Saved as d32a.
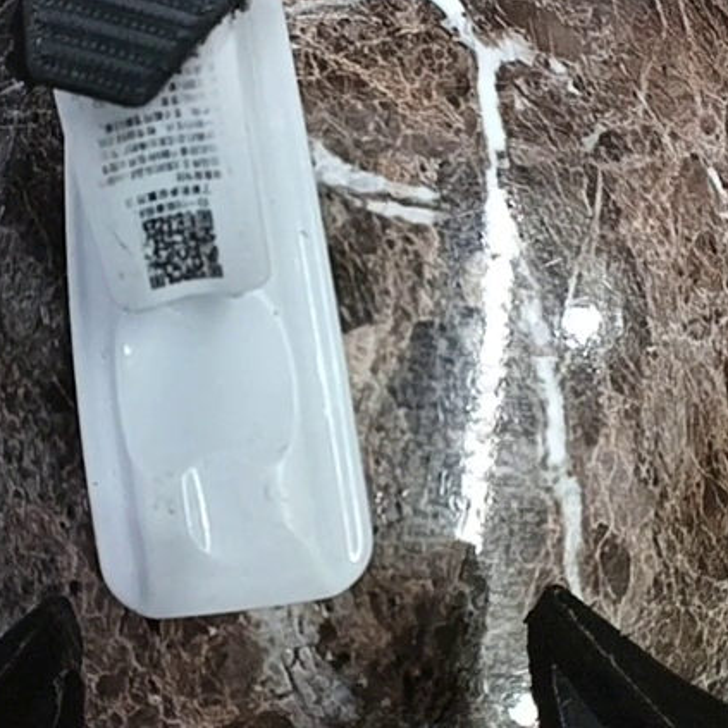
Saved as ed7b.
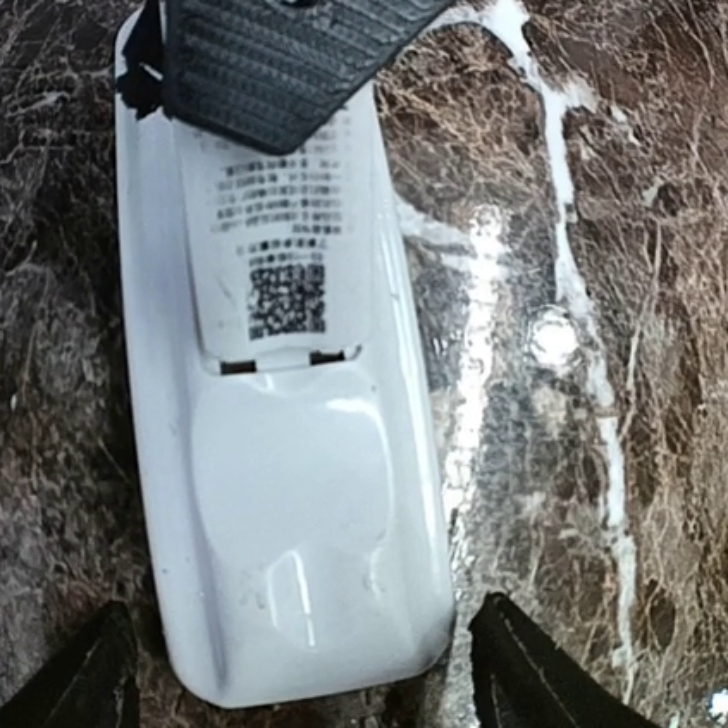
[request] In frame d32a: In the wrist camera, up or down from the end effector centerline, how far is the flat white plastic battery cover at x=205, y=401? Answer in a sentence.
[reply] To bring the jaws onto the flat white plastic battery cover at x=205, y=401 vertically in the wrist view, the gripper should travel 3.6 cm up.
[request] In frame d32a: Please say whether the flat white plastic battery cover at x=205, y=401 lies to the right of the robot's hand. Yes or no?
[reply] No.
